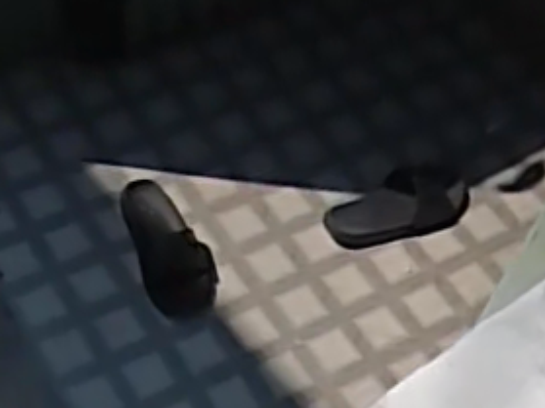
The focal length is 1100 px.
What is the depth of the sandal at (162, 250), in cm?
193.0
